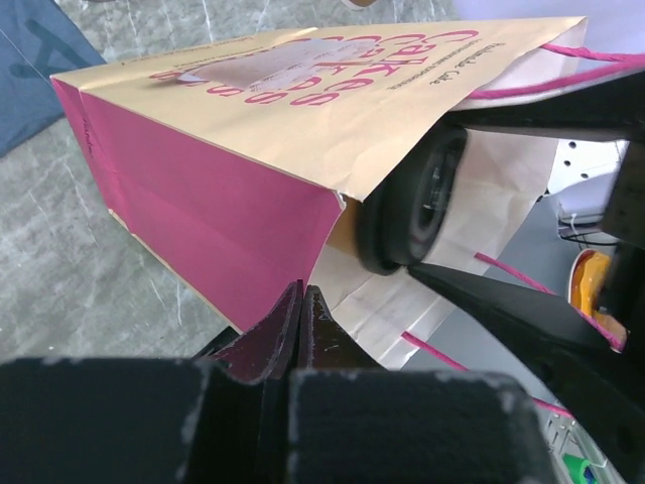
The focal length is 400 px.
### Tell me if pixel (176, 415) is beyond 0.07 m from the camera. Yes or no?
no

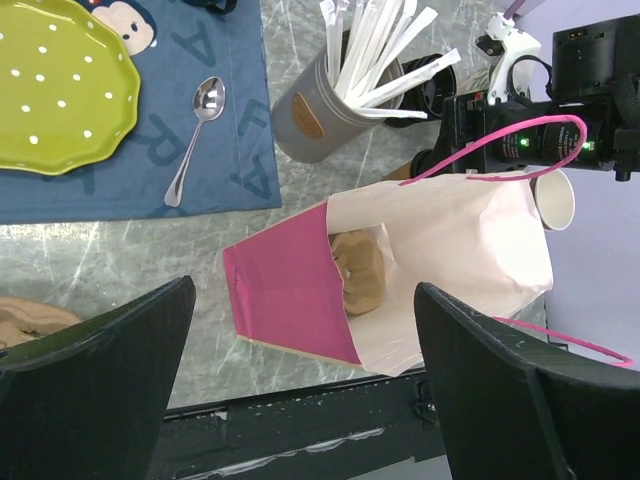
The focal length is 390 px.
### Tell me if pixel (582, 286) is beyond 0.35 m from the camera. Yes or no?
yes

